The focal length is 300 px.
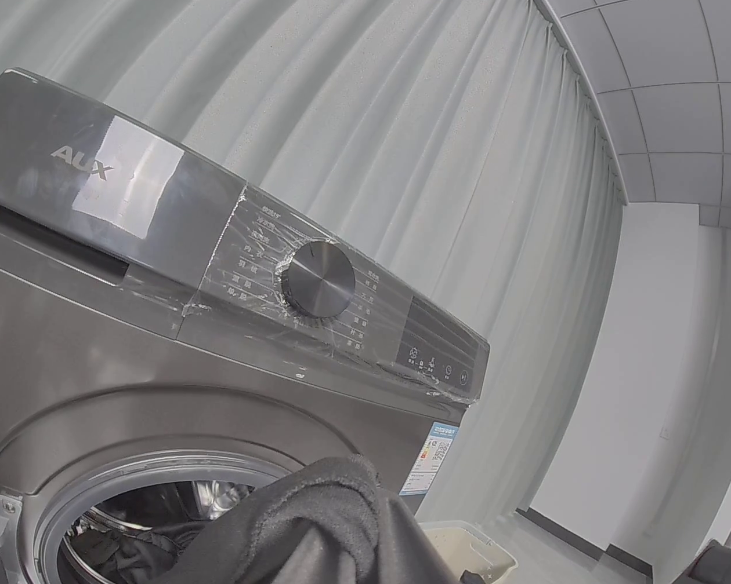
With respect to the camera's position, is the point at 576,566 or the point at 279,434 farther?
the point at 576,566

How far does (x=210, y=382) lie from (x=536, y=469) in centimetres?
238.3

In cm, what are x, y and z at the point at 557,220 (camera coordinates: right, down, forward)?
(98.0, -39.1, 140.0)

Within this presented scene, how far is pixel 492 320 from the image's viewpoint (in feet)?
3.728

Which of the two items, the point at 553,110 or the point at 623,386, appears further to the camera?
the point at 623,386

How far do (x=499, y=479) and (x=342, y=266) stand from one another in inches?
71.47

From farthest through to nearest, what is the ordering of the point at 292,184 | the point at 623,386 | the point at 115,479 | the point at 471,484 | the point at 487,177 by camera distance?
the point at 623,386, the point at 471,484, the point at 487,177, the point at 292,184, the point at 115,479

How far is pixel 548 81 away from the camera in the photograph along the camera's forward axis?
134.0cm

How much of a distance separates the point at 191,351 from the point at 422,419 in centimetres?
26.9

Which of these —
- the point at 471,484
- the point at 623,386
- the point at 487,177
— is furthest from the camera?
the point at 623,386

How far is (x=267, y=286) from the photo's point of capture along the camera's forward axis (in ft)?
0.706

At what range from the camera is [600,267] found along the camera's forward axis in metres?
1.912

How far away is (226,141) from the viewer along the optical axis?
60.2 centimetres

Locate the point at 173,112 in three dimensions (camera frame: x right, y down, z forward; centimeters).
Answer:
(-38.7, -38.4, 51.5)

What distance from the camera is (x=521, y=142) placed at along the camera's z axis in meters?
1.174

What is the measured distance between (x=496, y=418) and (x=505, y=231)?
0.854 m

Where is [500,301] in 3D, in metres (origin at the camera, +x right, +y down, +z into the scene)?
(0.541, 0.029, 1.158)

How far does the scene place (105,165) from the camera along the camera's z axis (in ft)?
0.489

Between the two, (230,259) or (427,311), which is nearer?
(230,259)

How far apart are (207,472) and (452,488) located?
1339 mm

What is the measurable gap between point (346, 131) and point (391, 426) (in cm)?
72.6

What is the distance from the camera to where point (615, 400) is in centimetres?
177.7

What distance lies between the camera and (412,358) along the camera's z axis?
1.015 feet
